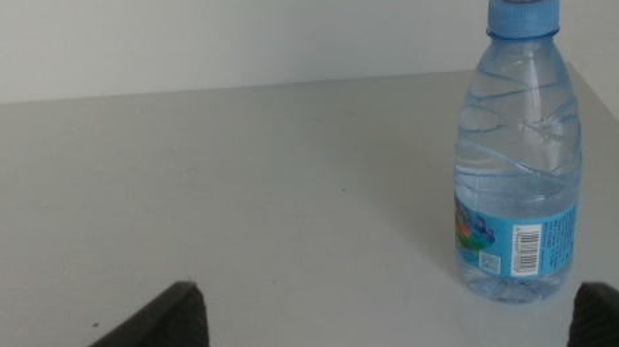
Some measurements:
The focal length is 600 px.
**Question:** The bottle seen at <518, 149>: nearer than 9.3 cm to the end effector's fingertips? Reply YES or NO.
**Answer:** NO

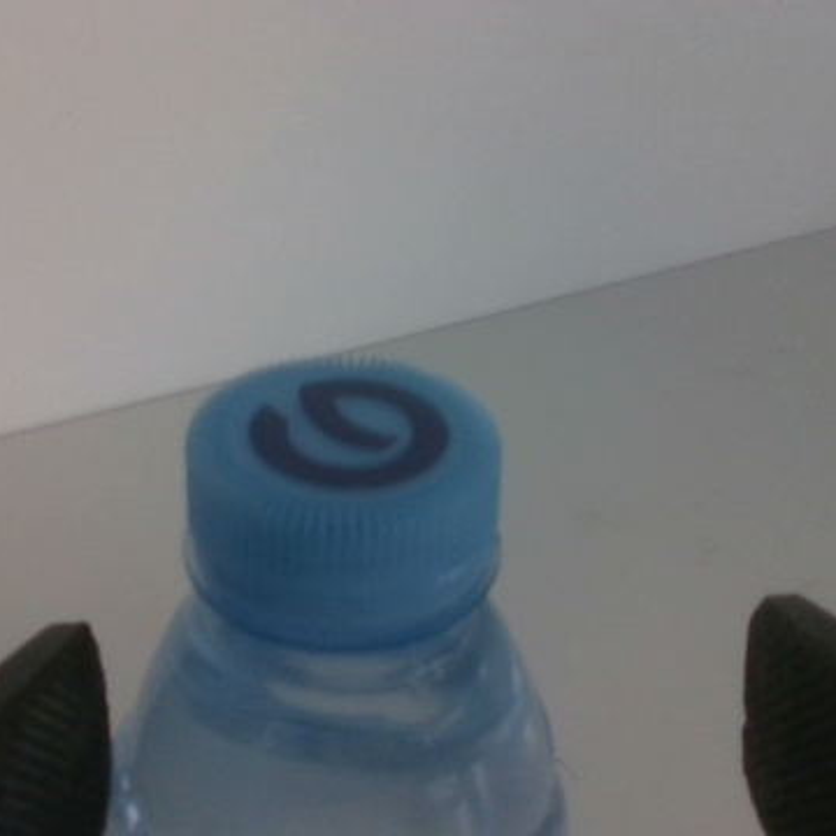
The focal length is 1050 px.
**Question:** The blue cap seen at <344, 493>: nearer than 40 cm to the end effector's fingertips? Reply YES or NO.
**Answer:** YES

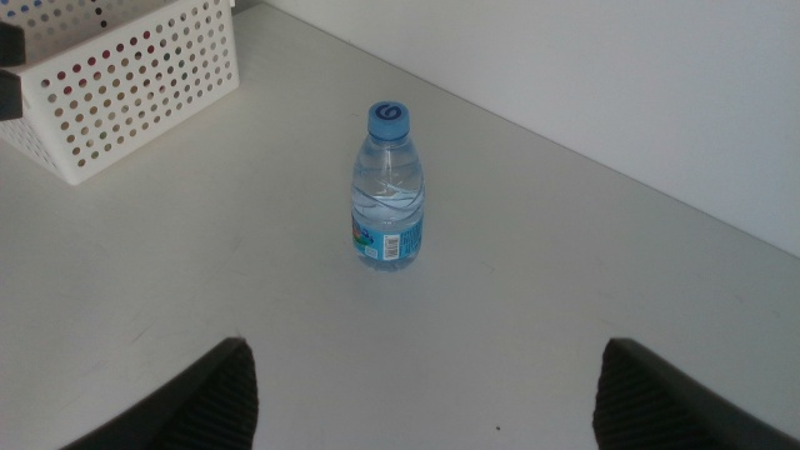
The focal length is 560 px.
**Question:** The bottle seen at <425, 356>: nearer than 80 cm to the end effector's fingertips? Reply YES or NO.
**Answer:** YES

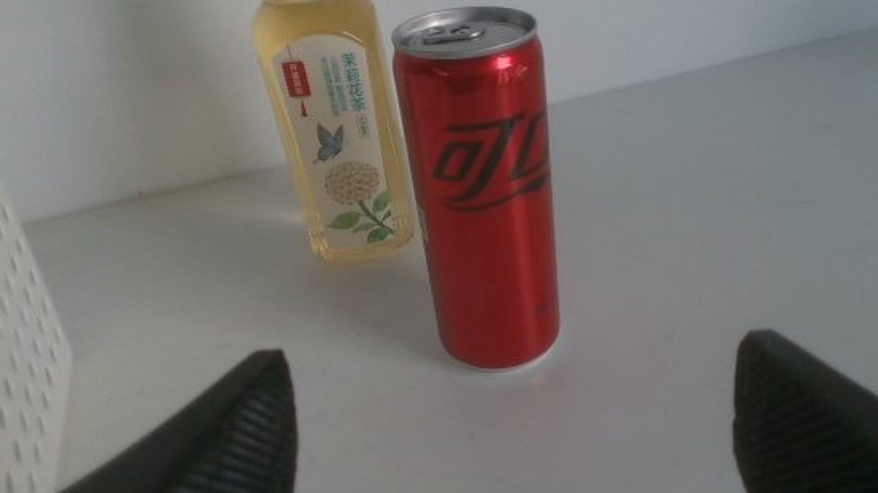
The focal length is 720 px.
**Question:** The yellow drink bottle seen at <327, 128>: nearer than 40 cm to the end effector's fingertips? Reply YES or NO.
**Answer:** YES

